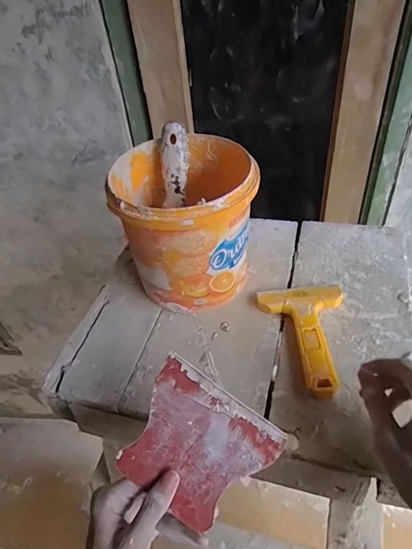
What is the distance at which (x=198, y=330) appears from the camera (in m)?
0.476

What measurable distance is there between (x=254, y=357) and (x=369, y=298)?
163 mm

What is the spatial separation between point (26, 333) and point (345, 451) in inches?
43.52

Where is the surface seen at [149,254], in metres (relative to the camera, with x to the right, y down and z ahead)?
(-0.063, -0.022, 0.439)

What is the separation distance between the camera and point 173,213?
0.381 metres

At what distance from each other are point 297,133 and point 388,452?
55.9cm

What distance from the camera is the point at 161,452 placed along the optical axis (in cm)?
33.3

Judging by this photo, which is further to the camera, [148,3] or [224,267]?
[148,3]

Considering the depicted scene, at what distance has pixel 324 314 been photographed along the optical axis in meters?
0.474

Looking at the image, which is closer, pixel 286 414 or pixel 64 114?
pixel 286 414

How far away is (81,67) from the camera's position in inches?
25.73

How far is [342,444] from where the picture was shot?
36.4 centimetres

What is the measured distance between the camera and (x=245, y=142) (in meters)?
0.720

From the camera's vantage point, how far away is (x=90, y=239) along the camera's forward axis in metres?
0.925

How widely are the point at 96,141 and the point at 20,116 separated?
143 millimetres

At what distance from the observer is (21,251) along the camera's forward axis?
969mm

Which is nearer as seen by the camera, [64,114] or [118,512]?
[118,512]

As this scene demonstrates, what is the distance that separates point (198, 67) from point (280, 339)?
1.508ft

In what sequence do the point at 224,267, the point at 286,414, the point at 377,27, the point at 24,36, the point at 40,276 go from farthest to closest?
the point at 40,276 > the point at 24,36 > the point at 377,27 > the point at 224,267 > the point at 286,414

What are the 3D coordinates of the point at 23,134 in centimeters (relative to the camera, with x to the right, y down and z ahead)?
(-34.8, -26.7, 75.3)

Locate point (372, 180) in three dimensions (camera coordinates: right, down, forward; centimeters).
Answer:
(31.1, -17.4, 73.5)

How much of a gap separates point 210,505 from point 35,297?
0.898 meters

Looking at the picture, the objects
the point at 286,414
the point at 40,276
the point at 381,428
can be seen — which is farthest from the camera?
the point at 40,276
